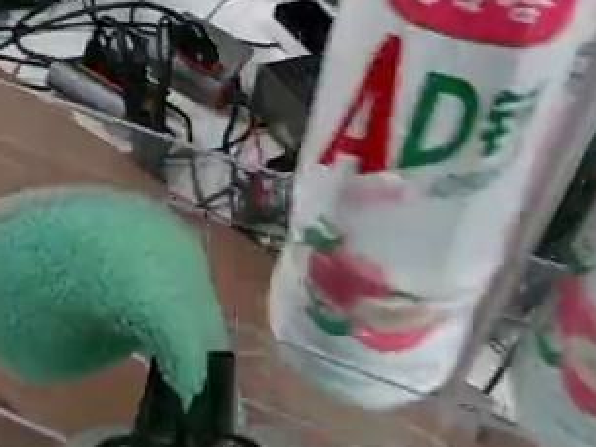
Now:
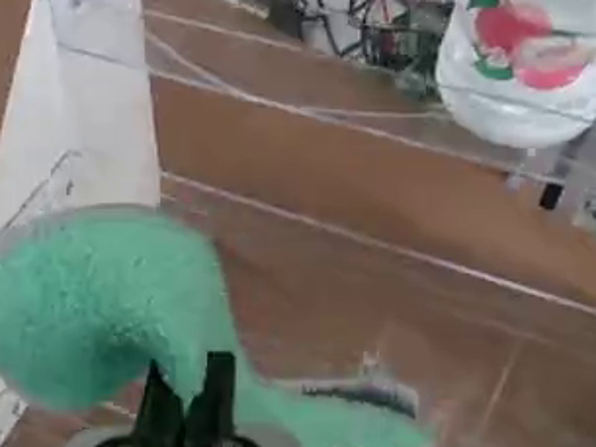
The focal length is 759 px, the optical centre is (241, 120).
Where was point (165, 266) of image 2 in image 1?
moved
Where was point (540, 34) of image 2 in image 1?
[380, 293]
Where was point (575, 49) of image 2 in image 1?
[421, 312]
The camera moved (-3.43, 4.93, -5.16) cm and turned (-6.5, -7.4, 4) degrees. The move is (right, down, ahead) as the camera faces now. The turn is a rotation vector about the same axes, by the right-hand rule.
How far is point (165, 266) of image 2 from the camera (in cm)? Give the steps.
In image 1: it moved, so can't triangulate
Estimated depth: about 15.0 cm
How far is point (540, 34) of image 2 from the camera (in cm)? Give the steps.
In image 1: (380, 293)
Lens distortion: small
Without the rotation = (380, 293) rotated by (6.5, 7.4, -4) degrees = (490, 195)
Parallax in y = 195 - 34 = 161 px
Pixels from centre = 195 - 120 = 75 px
Depth = (focal length * move down - pixels from centre * move ahead) / parallax = (759 * 4.93 - 75 * (-5.16)) / 161 = (3741.87 - (-387)) / 161 = 4128.87 / 161 = 25.6 cm
